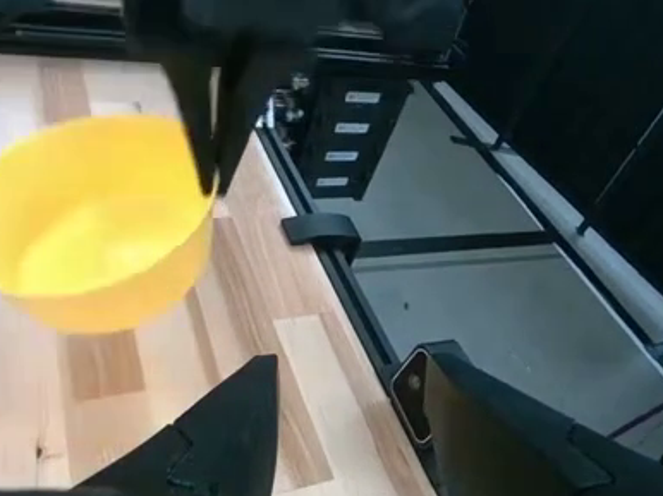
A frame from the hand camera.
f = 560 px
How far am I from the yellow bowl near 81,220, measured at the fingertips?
The yellow bowl near 81,220 is 23.3 centimetres away.
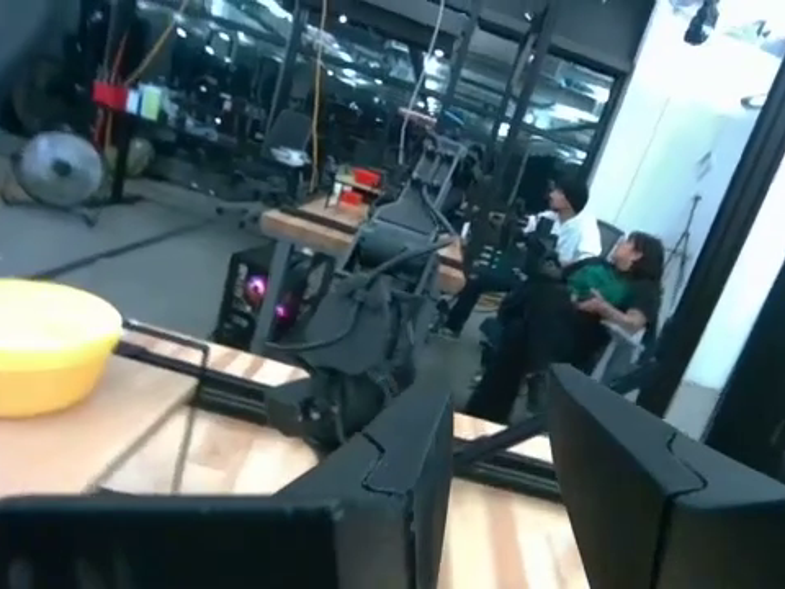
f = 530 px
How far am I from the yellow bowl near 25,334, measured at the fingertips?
The yellow bowl near 25,334 is 38.0 centimetres away.
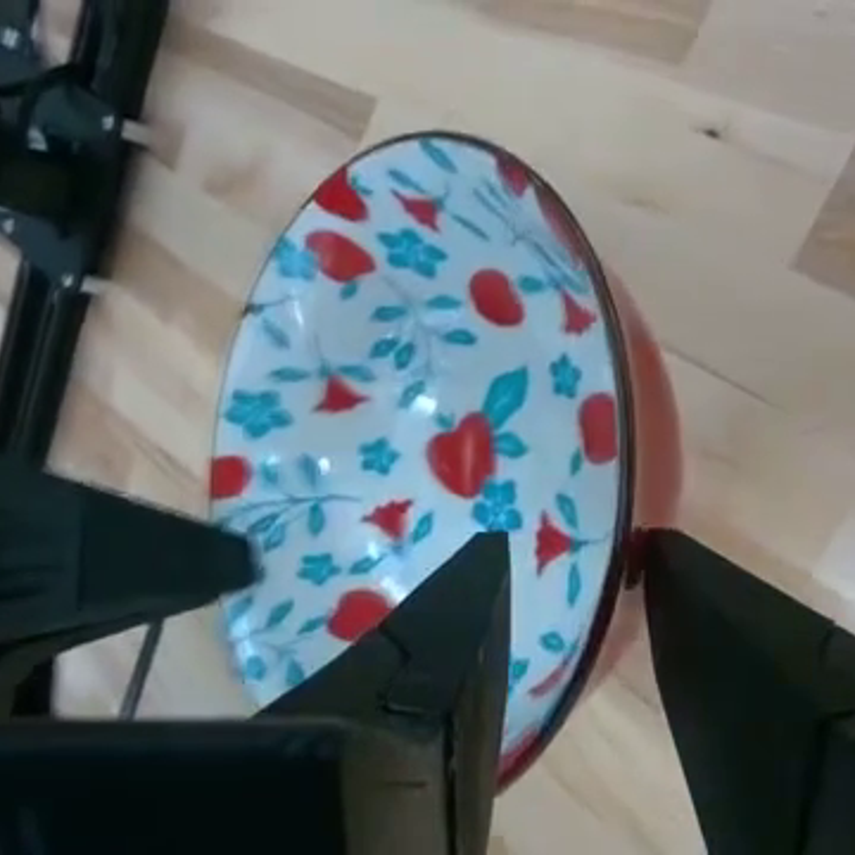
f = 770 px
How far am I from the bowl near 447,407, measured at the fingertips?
The bowl near 447,407 is 7.7 centimetres away.
